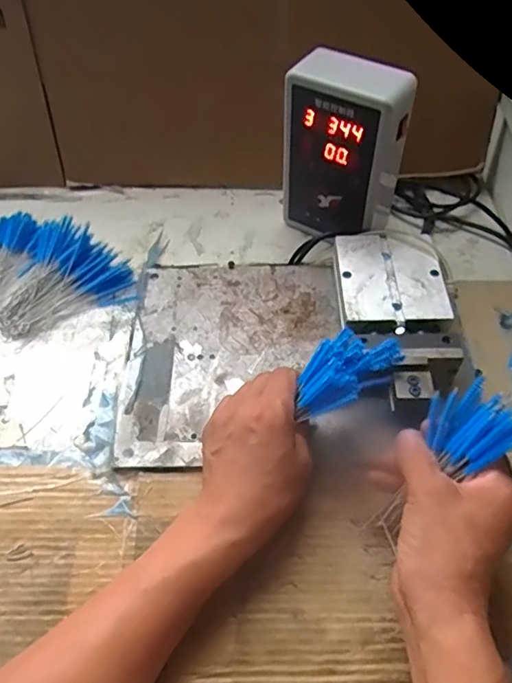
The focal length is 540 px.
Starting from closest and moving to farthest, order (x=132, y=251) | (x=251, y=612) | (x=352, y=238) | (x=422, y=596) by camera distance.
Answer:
1. (x=422, y=596)
2. (x=251, y=612)
3. (x=352, y=238)
4. (x=132, y=251)

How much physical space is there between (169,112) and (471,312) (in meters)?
0.413

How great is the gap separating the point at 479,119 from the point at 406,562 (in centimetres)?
52.8

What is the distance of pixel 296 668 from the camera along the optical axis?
1.192ft

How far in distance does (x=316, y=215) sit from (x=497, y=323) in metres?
0.220

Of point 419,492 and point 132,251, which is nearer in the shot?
point 419,492

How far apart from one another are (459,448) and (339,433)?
0.119 m

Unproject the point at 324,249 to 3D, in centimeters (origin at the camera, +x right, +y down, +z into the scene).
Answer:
(7.4, -9.9, 58.5)

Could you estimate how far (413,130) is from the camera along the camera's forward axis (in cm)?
64.9

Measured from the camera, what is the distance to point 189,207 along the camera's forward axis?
67.0 cm

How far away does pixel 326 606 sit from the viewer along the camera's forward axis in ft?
1.265

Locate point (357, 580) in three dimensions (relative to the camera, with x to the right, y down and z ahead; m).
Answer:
(0.074, 0.173, 0.395)

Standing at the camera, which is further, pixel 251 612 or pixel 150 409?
pixel 150 409

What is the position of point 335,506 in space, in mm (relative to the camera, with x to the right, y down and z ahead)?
(62, 129, 426)

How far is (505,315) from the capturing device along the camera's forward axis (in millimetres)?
538

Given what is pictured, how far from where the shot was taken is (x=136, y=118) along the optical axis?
653 mm

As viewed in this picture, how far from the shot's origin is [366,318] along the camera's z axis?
0.486m

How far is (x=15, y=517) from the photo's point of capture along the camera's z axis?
0.428 m

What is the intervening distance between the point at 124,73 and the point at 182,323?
1.028 ft

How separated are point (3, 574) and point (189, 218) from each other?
421mm

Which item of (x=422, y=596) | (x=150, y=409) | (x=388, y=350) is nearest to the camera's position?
(x=422, y=596)

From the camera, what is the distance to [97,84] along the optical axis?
635mm

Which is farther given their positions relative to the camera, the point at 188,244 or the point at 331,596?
the point at 188,244
